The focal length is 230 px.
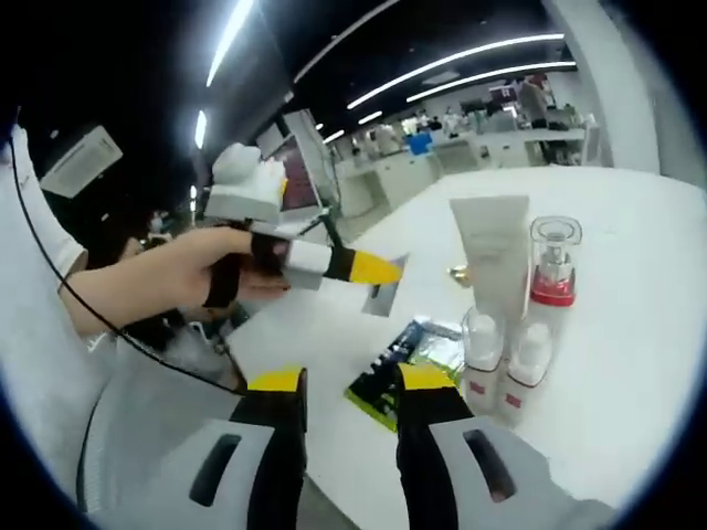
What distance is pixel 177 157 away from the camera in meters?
2.692

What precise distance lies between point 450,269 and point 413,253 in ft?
0.413

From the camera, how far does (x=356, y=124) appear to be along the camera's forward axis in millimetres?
4420

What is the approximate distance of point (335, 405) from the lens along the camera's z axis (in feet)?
0.829

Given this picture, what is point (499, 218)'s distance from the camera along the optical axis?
5.17 inches

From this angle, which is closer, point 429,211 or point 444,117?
point 429,211

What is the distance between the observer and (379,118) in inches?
171.06

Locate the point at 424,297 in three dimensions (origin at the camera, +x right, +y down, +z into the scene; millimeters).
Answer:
(122, 52, 368)

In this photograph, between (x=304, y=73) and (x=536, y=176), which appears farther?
(x=304, y=73)

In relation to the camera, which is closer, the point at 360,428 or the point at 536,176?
the point at 360,428

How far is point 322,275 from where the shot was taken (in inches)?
7.81

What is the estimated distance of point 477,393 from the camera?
154 millimetres

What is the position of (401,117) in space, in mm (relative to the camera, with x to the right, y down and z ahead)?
(1128, -3240, 4298)

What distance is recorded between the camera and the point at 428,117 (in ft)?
13.522

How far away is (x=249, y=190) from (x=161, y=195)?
4612 mm

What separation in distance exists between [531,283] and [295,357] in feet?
1.155

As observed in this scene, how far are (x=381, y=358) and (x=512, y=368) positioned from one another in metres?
0.194
